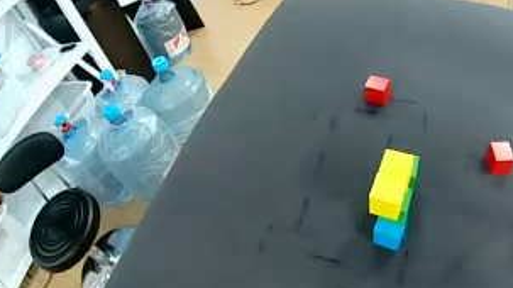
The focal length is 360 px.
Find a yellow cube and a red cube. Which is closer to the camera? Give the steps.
Yellow cube: at (390, 188), depth ≈ 31.8 cm
Red cube: at (378, 87), depth ≈ 47.5 cm
Depths: 31.8 < 47.5
Closer: yellow cube
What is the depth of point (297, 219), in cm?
42.8
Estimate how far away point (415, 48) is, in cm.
55.2
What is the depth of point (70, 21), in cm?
124.6
